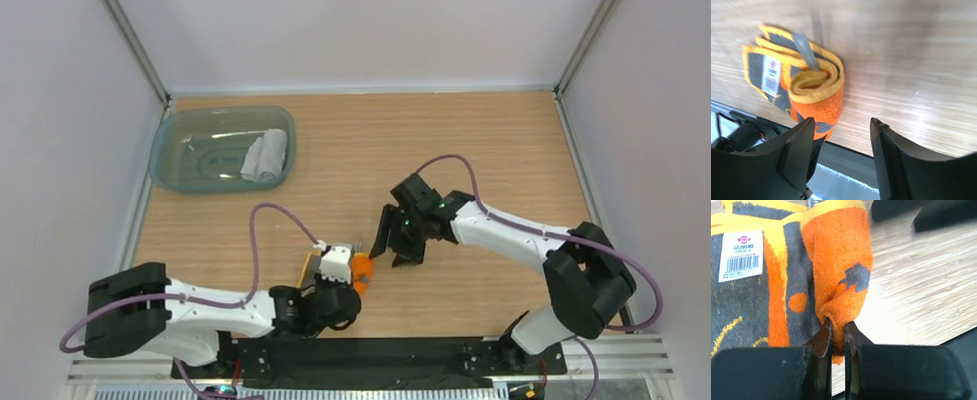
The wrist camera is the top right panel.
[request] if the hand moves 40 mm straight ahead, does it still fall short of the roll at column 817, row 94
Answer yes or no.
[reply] No
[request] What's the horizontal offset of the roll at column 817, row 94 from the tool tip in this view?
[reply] Left by 24 mm
